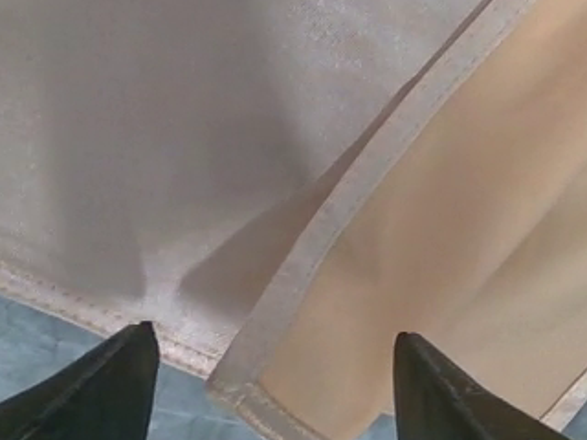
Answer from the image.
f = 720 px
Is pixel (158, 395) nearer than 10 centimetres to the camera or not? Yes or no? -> No
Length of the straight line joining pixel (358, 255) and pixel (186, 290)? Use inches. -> Roughly 1.7 inches
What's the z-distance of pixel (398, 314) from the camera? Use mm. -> Roughly 188 millimetres
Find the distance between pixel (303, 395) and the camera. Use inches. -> Roughly 7.4 inches
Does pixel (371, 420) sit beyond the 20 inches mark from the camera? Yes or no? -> No
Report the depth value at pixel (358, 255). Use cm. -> Roughly 17.7 centimetres
